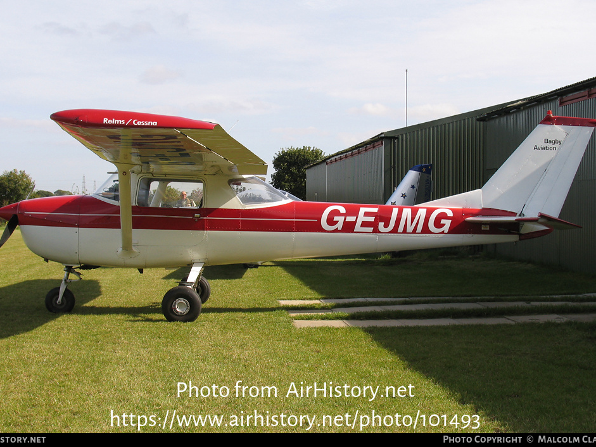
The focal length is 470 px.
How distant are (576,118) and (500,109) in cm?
663

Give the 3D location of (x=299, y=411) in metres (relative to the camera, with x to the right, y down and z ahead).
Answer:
(0.01, 1.53, 3.83)

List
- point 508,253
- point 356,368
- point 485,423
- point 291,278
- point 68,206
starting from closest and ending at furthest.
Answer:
1. point 485,423
2. point 356,368
3. point 68,206
4. point 291,278
5. point 508,253

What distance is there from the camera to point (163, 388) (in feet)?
14.2

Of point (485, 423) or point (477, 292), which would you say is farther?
point (477, 292)

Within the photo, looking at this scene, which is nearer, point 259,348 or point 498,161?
point 259,348

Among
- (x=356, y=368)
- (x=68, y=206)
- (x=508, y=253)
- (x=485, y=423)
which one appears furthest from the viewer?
(x=508, y=253)

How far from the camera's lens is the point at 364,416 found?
3.76 m

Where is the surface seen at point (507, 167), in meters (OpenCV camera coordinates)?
(3.58, -0.96, 8.07)

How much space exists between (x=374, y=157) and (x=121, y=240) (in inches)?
512

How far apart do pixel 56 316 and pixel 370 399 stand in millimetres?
5433

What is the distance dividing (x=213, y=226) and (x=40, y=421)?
4203 mm

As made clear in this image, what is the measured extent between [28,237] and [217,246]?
2.96 m

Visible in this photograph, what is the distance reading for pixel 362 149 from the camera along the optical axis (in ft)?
66.9

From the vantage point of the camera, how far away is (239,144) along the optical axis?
20.0ft

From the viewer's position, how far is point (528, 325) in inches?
262

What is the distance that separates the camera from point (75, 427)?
139 inches

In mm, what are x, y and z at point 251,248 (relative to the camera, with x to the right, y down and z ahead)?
(-758, 404, 7609)

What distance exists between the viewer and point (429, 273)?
491 inches

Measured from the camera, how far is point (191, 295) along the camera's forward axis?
22.8 ft

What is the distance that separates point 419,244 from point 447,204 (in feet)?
2.98

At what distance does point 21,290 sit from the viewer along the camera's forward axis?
31.5 ft

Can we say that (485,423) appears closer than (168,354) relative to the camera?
Yes
